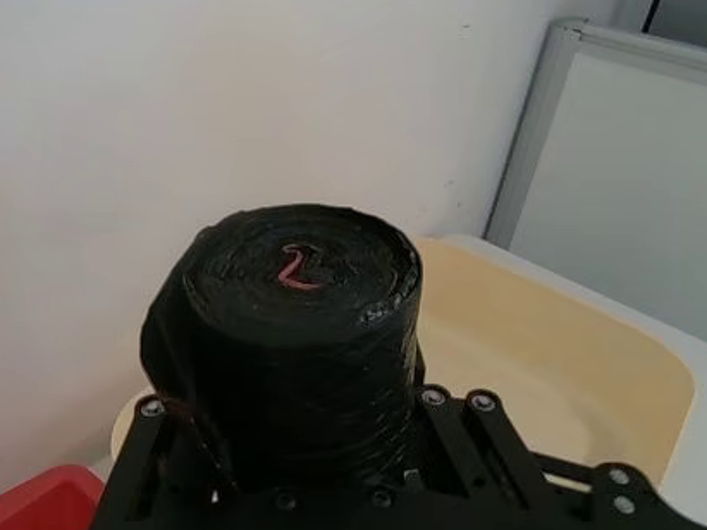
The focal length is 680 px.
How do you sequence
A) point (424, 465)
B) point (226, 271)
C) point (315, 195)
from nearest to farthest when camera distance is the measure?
point (226, 271), point (424, 465), point (315, 195)

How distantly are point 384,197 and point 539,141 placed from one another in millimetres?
365

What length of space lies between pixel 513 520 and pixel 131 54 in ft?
0.94

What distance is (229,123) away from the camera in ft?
1.33

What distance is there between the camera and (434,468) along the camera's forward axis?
145 millimetres

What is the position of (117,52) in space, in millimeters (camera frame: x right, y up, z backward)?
(-112, 101, -315)

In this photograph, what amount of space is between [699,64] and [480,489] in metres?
0.81

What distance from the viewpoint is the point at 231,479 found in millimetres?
125

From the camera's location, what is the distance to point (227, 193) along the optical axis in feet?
1.42

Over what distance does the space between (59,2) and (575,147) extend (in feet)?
2.43

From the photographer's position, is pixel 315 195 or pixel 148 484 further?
pixel 315 195

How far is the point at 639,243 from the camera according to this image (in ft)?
2.95

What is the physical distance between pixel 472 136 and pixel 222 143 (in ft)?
1.37

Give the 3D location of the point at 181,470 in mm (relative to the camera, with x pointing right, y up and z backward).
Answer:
(-34, -41, -132)

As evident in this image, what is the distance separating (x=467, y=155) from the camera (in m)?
0.77

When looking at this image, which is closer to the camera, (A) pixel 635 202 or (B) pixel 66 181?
(B) pixel 66 181

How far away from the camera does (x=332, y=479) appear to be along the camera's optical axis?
0.409 ft

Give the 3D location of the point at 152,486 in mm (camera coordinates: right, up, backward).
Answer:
(-41, -45, -136)

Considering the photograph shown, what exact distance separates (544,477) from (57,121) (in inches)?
10.30

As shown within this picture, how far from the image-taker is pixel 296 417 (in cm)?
11.2

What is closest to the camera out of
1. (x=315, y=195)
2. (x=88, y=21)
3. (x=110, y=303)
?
(x=88, y=21)

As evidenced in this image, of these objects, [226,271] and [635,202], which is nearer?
[226,271]

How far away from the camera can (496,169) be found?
2.942 feet
